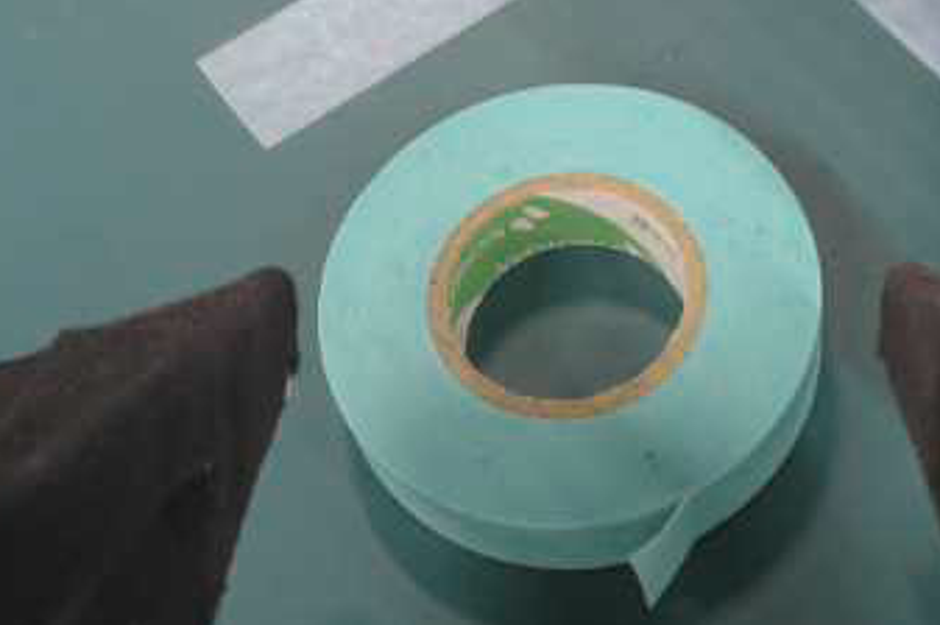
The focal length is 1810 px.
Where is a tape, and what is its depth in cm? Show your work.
Location: (615, 475)
Edges: (406, 505), (746, 140)
Apparent size = sqrt((746 - 406)^2 + (505 - 140)^2) = 499 px
Real size: about 5.4 cm
Depth = focal length * real size / apparent size = 1810 * 5.4 / 499 = 19.6 cm
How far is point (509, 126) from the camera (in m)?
0.202
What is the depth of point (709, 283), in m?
0.190
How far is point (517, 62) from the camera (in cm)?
22.2
